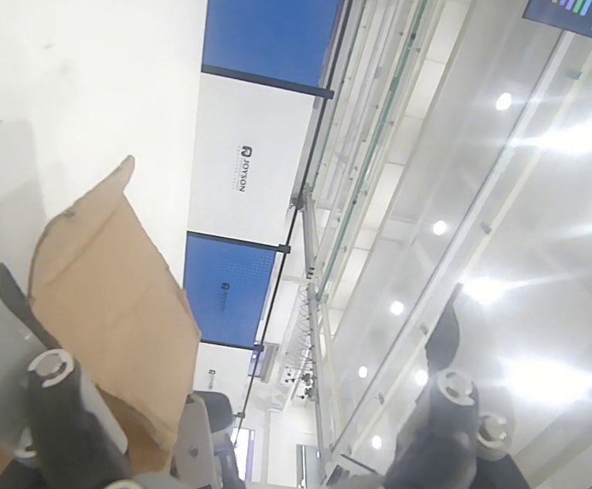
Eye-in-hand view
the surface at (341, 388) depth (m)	6.67
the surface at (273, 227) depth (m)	3.36
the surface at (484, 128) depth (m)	4.86
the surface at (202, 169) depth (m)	3.11
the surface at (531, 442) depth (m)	4.50
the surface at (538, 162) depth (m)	4.32
